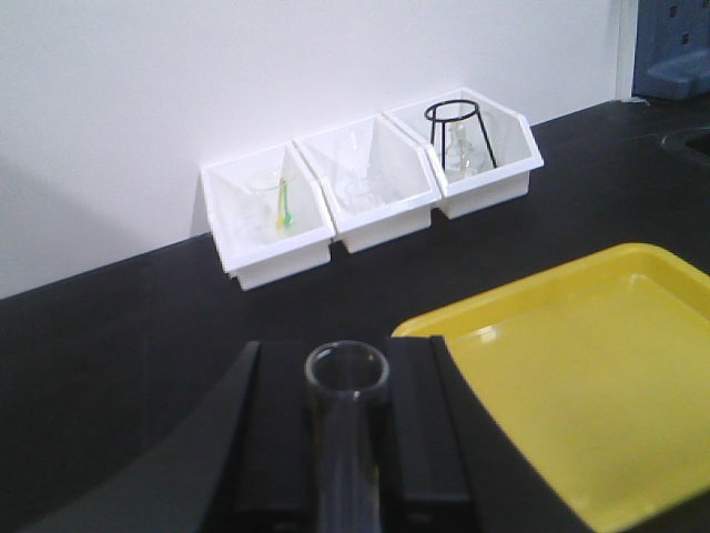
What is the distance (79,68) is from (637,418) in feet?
2.57

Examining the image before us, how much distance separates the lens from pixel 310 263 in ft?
2.53

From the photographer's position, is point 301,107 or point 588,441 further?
point 301,107

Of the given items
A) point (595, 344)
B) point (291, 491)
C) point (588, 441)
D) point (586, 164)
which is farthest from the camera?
point (586, 164)

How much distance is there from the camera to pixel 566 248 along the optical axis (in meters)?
0.70

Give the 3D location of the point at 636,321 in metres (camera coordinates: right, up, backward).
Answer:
(0.301, -0.082, -0.575)

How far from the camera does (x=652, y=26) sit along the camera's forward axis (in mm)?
966

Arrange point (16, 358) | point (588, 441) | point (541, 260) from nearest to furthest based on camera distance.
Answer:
1. point (588, 441)
2. point (541, 260)
3. point (16, 358)

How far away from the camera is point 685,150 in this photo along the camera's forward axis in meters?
0.84

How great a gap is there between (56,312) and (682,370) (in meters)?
0.80

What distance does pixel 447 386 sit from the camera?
0.324ft

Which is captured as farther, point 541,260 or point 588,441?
point 541,260

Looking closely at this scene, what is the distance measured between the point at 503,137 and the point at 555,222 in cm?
16.5

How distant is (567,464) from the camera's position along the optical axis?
46.0 centimetres

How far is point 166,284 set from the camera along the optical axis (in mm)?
815

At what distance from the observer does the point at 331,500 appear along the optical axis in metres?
0.09

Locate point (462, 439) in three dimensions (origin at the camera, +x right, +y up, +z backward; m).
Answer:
(0.018, -0.030, -0.085)

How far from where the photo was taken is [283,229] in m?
0.86

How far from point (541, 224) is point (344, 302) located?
11.56 inches

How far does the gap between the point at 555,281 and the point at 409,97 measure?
445 mm

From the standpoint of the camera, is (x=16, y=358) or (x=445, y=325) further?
(x=16, y=358)

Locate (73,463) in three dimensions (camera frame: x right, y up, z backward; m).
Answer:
(-0.279, -0.227, -0.568)

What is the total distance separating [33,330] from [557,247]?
0.73 metres
